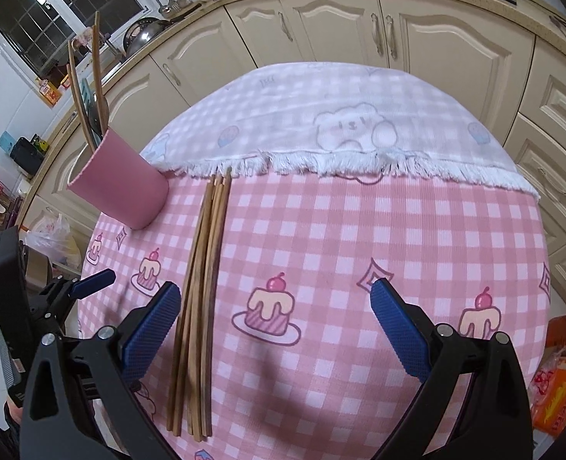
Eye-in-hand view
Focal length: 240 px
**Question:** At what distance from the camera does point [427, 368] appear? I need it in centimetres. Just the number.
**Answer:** 6.0

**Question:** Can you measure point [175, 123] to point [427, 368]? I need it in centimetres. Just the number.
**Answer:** 41.9

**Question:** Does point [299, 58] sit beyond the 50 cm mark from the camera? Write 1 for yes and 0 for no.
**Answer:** 1

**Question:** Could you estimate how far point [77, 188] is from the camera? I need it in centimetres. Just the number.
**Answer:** 17.1

